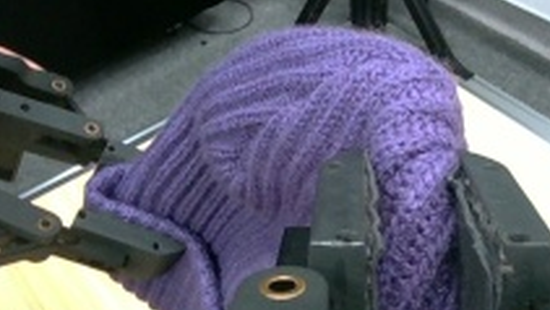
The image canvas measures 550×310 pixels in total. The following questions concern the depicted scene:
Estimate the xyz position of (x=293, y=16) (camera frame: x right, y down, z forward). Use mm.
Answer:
(62, -426, 1766)

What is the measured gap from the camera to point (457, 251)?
8.9 cm

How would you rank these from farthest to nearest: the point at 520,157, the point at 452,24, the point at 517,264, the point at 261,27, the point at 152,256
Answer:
the point at 261,27 > the point at 452,24 > the point at 520,157 > the point at 152,256 > the point at 517,264

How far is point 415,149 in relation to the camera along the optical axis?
10.3 centimetres

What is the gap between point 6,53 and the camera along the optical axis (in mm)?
233

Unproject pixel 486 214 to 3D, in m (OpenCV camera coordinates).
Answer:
(0.031, 0.009, 0.080)

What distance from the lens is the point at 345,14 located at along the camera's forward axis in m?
1.728

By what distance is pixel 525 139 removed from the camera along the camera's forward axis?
0.484m

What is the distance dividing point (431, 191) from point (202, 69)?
1.574 metres

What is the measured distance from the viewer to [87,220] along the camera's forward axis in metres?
0.205

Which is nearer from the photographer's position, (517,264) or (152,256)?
(517,264)

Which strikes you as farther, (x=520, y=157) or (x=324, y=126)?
(x=520, y=157)

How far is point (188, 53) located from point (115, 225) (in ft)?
5.022

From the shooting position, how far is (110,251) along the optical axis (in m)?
0.206

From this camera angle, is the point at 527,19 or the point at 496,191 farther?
the point at 527,19

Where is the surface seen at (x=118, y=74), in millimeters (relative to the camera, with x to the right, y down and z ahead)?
(-423, -223, 1653)

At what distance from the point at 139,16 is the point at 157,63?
0.473ft

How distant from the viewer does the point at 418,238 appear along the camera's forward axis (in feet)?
0.294

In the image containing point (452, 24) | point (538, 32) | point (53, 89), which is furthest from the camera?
point (452, 24)

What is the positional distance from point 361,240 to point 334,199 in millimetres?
13

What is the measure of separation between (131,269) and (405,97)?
0.132 meters

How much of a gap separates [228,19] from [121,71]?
1.184 ft

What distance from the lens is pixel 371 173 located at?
0.101m
